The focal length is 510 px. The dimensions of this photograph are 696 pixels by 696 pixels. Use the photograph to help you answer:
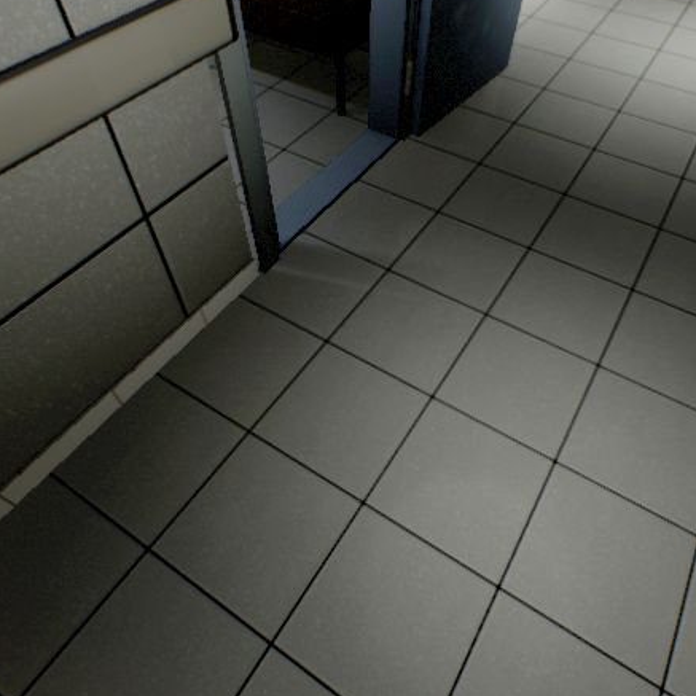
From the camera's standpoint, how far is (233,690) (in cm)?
142

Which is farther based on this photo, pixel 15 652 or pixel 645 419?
pixel 645 419

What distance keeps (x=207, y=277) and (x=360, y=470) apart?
3.27ft

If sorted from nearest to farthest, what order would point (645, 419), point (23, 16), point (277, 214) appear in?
point (23, 16)
point (645, 419)
point (277, 214)

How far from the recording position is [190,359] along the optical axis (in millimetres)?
2104

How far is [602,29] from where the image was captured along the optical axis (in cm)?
389

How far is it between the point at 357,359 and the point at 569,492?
0.93 meters

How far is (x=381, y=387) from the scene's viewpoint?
78.9 inches

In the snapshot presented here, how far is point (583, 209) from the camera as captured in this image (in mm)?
2631

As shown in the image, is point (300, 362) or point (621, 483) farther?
point (300, 362)

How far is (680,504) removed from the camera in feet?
5.57

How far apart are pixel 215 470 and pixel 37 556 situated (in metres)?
0.59

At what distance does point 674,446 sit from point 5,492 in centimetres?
232

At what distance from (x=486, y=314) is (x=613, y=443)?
730mm

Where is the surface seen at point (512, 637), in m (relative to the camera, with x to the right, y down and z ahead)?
(0.49, 0.86, 1.47)

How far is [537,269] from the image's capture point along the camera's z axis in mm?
2374

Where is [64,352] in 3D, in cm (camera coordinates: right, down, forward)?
(-90, 2, 167)

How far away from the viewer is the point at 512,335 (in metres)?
2.15

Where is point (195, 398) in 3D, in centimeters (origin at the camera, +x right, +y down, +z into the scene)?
(-59, 20, 199)

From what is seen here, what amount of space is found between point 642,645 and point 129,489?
5.57ft

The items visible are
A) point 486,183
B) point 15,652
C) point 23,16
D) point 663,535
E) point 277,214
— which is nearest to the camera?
point 23,16

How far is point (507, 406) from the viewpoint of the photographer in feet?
6.36
